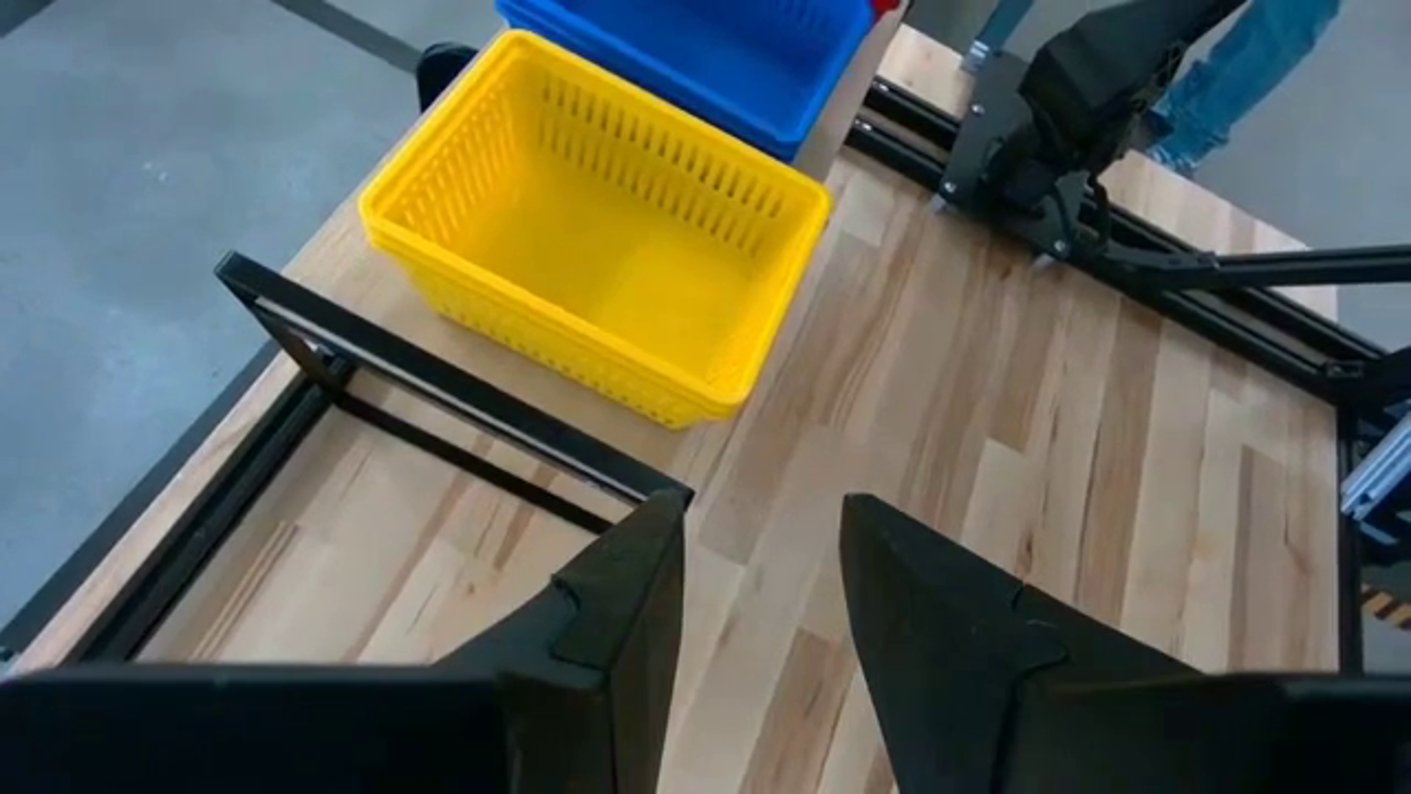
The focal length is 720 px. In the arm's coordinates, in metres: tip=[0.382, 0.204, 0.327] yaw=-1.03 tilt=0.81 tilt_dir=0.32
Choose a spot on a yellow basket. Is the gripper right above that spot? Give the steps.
Yellow basket: pixel (589, 228)
Where the gripper would land: (599, 683)
Error right in the picture ≈ -0.029 m
Error up in the picture ≈ 0.194 m
Picture right, in the arm's axes = (cos(yaw), sin(yaw)) = (cos(-1.03), sin(-1.03)) = (0.515, -0.857)
Picture up, in the arm's axes = (-sin(yaw), cos(yaw)) = (0.857, 0.515)
Move = error right × picture right + error up × picture up = -0.029 × (0.515, -0.857) + 0.194 × (0.857, 0.515) = (0.151, 0.125) m
Target = tip + move = (0.382, 0.204) + (0.151, 0.125) = (0.533, 0.329) m
Length of the move = √(0.151² + 0.125²) = 0.196 m
Lined up (within 0.02 m)? 0.196 ≥ 0.02, so no
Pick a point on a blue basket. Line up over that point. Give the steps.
Blue basket: pixel (741, 58)
Where the gripper would land: (599, 683)
Error right in the picture ≈ 0.047 m
Error up in the picture ≈ 0.318 m
Picture right, in the arm's axes = (cos(yaw), sin(yaw)) = (cos(-1.03), sin(-1.03)) = (0.515, -0.857)
Picture up, in the arm's axes = (-sin(yaw), cos(yaw)) = (0.857, 0.515)
Move = error right × picture right + error up × picture up = 0.047 × (0.515, -0.857) + 0.318 × (0.857, 0.515) = (0.297, 0.123) m
Target = tip + move = (0.382, 0.204) + (0.297, 0.123) = (0.679, 0.327) m
Length of the move = √(0.297² + 0.123²) = 0.321 m
Lined up to begin with (within 0.02 m)? 0.321 ≥ 0.02, so no
